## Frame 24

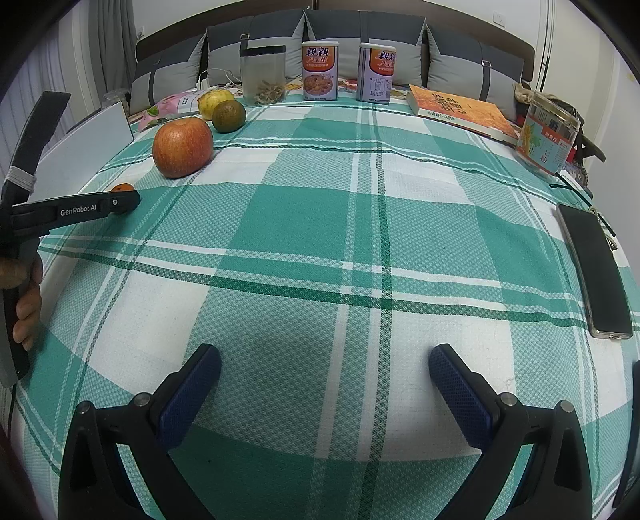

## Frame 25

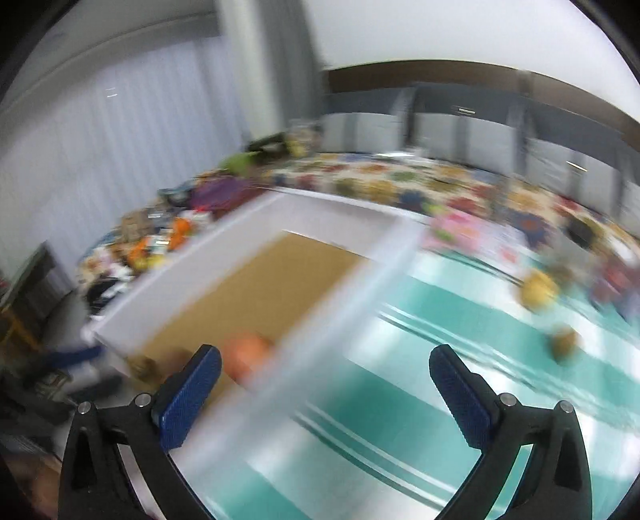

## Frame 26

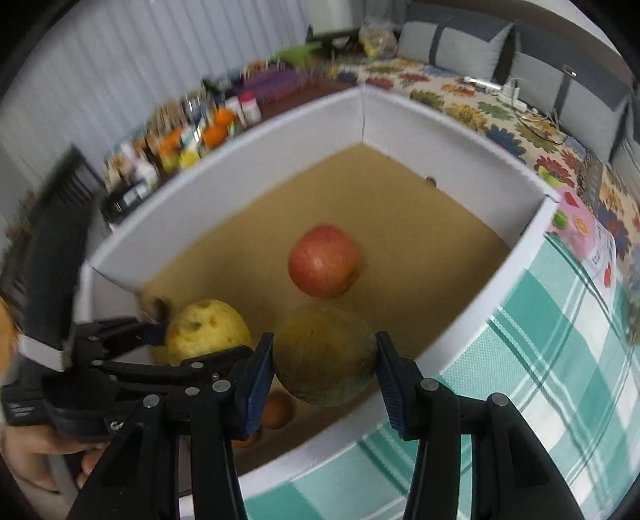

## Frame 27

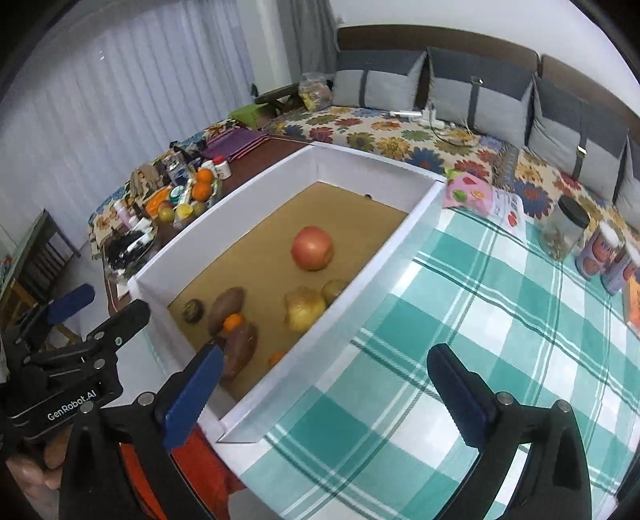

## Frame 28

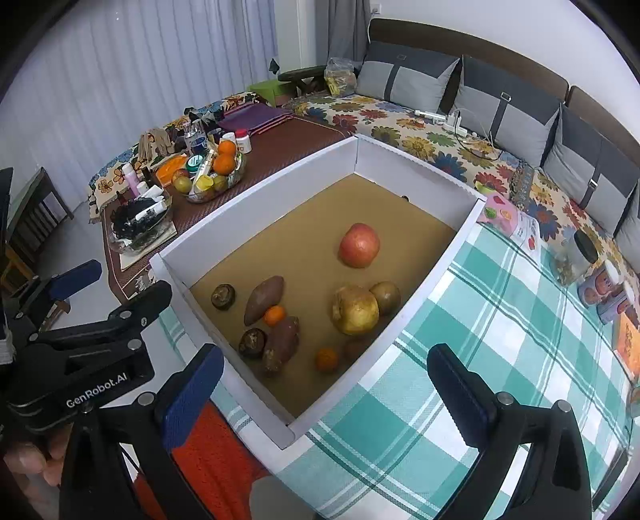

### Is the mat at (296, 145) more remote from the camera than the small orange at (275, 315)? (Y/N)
Y

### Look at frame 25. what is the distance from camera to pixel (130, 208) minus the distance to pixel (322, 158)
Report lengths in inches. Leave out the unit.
27.6

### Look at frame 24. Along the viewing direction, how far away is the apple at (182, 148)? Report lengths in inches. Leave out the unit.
7.3

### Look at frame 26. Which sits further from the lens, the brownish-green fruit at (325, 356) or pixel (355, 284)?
pixel (355, 284)

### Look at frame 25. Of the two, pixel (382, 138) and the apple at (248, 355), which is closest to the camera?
apple at (248, 355)

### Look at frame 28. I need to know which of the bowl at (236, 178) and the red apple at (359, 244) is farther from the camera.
bowl

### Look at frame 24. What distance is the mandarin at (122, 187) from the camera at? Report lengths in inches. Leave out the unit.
6.9

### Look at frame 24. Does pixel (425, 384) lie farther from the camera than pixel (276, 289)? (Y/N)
N

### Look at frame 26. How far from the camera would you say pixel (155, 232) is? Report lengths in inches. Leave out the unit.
10.5

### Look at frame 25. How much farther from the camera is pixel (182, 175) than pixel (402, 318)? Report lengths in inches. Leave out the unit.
80.3

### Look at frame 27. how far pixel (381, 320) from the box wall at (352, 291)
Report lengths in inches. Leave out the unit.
4.3

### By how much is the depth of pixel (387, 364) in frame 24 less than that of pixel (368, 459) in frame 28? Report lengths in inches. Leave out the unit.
5.6

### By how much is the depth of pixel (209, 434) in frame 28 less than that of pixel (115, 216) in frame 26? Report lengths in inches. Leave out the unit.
7.3

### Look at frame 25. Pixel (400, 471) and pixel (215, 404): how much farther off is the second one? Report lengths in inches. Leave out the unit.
3.3

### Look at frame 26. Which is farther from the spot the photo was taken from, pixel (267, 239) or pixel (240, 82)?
pixel (240, 82)

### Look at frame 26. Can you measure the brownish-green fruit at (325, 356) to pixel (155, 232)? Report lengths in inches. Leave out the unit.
11.6

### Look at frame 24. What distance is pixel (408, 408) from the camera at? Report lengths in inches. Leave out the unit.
3.7

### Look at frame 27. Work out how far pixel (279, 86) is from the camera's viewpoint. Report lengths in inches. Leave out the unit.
53.5

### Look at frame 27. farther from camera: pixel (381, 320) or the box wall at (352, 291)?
pixel (381, 320)

